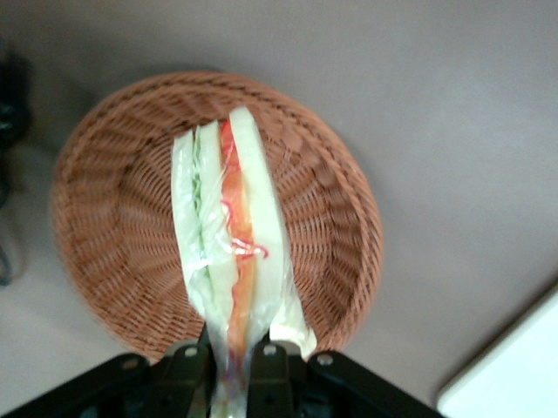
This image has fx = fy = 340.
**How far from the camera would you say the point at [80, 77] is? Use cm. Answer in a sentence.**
The z-distance from the camera to the point at [80, 77] is 30.9 centimetres.

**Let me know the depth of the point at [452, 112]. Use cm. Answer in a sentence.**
In camera coordinates, the point at [452, 112] has a depth of 27.8 centimetres.

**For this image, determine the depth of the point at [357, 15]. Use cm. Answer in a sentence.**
The point at [357, 15] sits 26.3 centimetres from the camera.

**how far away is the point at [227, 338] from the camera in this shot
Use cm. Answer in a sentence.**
Relative to the camera, the point at [227, 338] sits at a depth of 12.6 centimetres.

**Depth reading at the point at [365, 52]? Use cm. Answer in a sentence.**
The photo places the point at [365, 52] at a depth of 27.1 centimetres.

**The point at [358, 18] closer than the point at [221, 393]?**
No.

